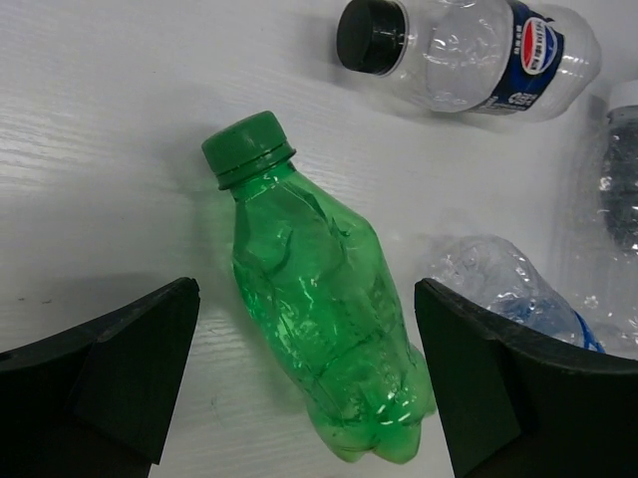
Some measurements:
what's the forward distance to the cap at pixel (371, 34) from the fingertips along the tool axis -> Approximately 85 mm.
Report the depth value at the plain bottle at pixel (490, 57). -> Approximately 177 mm.
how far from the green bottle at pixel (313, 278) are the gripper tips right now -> Approximately 7 mm.
